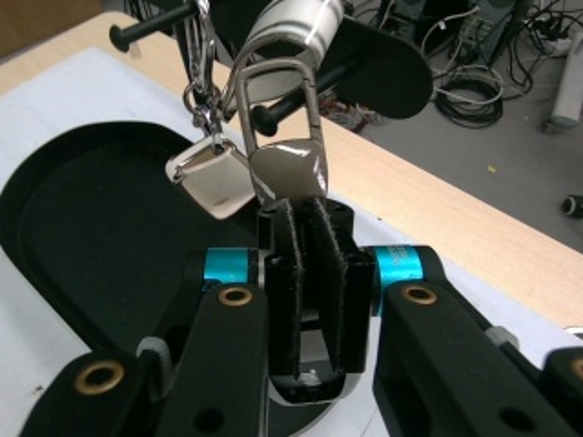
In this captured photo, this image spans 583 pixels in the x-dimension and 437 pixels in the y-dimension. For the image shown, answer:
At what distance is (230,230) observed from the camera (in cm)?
30.0

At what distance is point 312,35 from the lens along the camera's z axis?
0.390ft

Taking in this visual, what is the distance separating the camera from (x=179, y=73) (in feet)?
1.343

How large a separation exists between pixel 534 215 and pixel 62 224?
1.180 m

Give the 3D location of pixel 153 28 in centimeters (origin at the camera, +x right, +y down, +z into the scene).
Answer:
(-4.8, -6.6, 13.3)

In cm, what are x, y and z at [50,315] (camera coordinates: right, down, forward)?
(-16.6, 6.7, 25.9)

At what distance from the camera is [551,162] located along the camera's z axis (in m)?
1.238

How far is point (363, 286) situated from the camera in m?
0.081

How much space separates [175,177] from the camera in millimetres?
186

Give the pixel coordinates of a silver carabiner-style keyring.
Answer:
[281, 119]

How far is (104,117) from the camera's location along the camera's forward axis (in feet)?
1.216

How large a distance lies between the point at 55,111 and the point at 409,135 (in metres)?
1.108

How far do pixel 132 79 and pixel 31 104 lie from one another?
0.104 m

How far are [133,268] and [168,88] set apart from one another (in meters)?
0.205

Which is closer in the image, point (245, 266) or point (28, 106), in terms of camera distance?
point (245, 266)

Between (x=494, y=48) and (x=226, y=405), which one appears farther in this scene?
(x=494, y=48)

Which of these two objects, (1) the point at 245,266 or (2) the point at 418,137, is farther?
(2) the point at 418,137

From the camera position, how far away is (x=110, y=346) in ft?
0.810
